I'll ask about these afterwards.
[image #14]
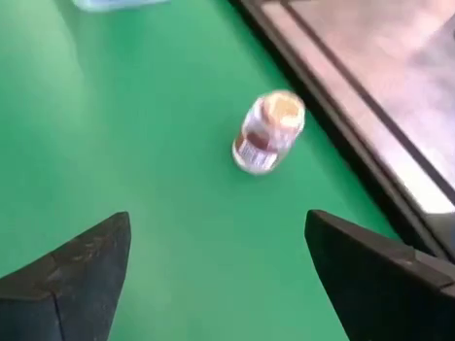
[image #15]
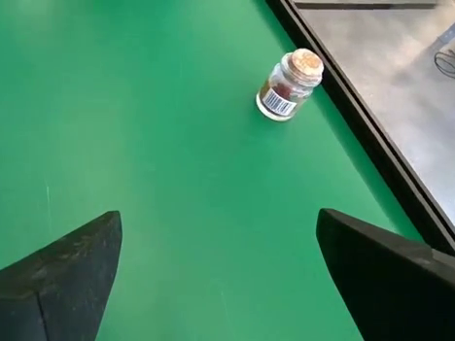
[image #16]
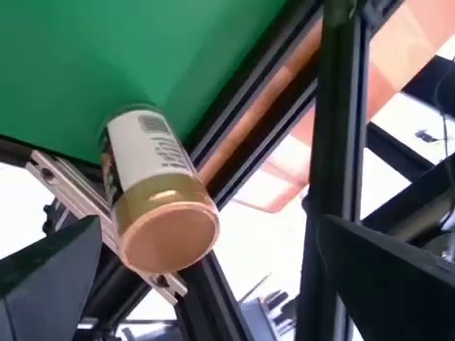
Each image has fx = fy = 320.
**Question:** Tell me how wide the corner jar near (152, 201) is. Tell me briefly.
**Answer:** Looks like 5.0 cm.

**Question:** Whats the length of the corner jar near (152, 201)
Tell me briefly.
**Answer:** 11.6 cm or so.

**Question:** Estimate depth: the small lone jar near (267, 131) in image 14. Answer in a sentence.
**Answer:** It's roughly 22.0 cm from the lens.

